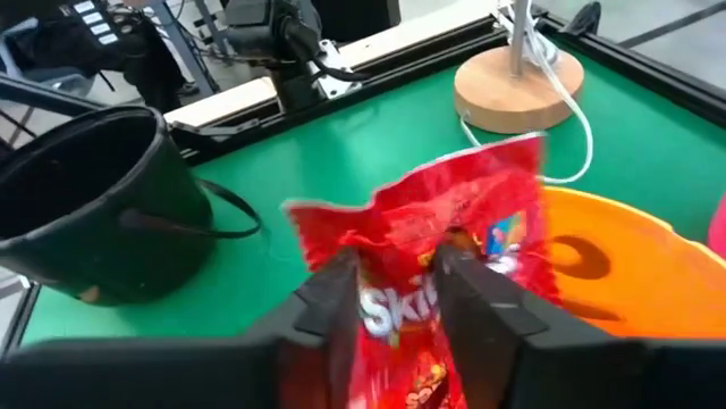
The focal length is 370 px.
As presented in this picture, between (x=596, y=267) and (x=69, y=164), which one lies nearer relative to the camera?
(x=596, y=267)

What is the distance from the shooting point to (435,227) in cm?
10.6

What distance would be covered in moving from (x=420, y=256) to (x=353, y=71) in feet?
1.571

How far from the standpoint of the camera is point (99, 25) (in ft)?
4.954

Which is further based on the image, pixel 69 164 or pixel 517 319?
pixel 69 164

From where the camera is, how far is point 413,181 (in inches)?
4.14

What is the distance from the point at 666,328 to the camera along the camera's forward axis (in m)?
0.180

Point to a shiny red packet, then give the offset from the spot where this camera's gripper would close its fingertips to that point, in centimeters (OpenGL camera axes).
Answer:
(415, 234), offset (0.5, 0.9, 0.4)

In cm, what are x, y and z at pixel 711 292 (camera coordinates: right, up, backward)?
(14.6, -3.7, -15.2)

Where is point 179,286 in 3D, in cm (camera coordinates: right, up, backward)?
(-18.1, -8.4, -36.7)

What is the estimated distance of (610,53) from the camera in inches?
17.15

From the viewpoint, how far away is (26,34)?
1567 millimetres

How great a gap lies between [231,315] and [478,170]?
11.54 inches

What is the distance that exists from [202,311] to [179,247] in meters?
0.064

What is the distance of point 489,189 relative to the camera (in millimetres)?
110

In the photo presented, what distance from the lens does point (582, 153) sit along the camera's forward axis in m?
0.364

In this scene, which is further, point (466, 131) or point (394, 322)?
point (466, 131)

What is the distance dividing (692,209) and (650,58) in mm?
213
